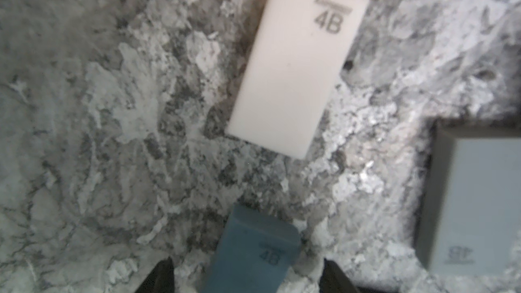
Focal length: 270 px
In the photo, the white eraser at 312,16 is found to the right of the gripper.
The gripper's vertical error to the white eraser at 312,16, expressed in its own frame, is three inches up.
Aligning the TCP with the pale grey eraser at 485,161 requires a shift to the right.
